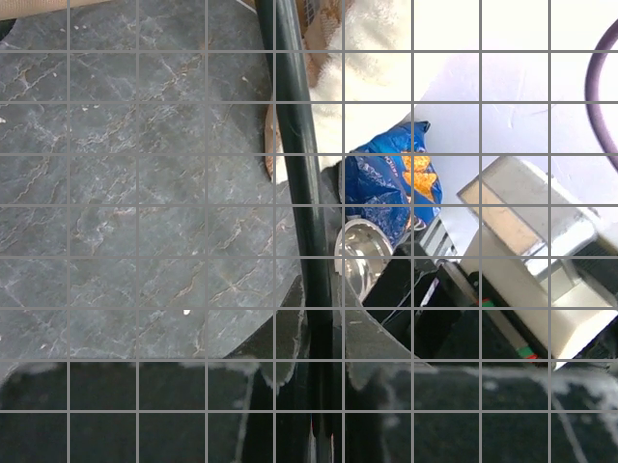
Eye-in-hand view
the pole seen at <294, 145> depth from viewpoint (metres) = 0.074
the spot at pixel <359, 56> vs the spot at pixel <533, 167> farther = spot at pixel <359, 56>
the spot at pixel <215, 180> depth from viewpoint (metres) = 0.439
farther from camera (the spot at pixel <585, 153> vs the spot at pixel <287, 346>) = spot at pixel <585, 153>
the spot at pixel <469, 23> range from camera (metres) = 0.440
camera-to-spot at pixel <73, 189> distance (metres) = 0.337
